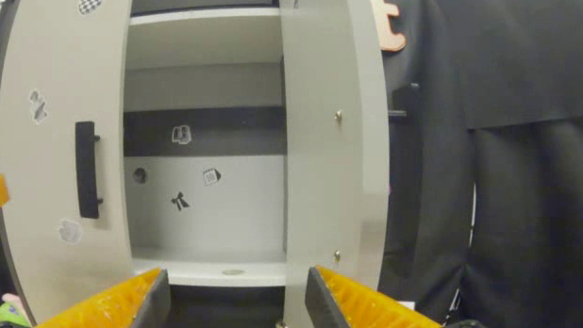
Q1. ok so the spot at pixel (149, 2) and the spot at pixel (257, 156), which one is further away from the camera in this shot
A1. The spot at pixel (257, 156) is deeper.

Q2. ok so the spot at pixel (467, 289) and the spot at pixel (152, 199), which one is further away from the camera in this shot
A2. The spot at pixel (467, 289) is deeper.

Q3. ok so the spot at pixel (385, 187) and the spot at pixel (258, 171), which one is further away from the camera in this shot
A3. The spot at pixel (258, 171) is deeper.

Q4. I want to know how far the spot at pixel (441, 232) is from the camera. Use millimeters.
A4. Roughly 1016mm from the viewpoint.

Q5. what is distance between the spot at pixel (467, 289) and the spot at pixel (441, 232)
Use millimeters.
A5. Close to 342mm.

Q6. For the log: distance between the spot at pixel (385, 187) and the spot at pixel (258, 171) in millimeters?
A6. They're about 560mm apart.

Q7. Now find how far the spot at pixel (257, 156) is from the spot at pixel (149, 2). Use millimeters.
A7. Close to 465mm.

